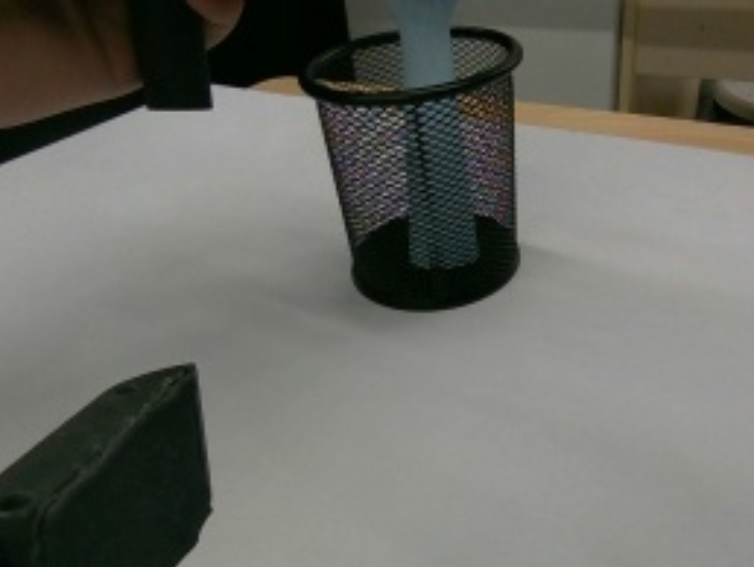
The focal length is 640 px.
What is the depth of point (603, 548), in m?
0.184
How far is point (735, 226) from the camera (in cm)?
31.1
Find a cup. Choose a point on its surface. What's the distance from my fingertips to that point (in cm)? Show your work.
Where the fingertips would meet: at (481, 387), depth ≈ 11.2 cm
Cup: at (416, 141), depth ≈ 23.6 cm
Forward = object depth - fingertip depth = 23.6 - 11.2 = 12.4 cm
Right of the fingertips ≈ -1.4 cm
Down from the fingertips ≈ -8.4 cm
Distance = √(forward² + right² + down²) = √(12.4² + (-1.4)² + (-8.4)²) = 15.0 cm
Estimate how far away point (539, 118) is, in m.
0.499
